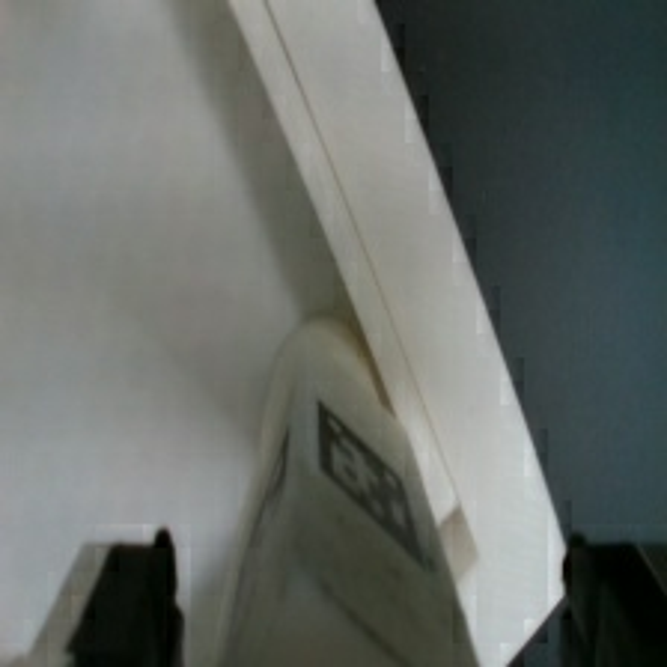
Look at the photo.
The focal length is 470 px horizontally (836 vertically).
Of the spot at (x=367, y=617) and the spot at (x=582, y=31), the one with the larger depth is the spot at (x=582, y=31).
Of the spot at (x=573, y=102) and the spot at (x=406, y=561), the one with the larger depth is the spot at (x=573, y=102).
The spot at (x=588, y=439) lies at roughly 15.3 centimeters from the camera.
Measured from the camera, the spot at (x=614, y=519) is 15.7 centimeters away.
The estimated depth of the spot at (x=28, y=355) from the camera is 13.9 centimeters.
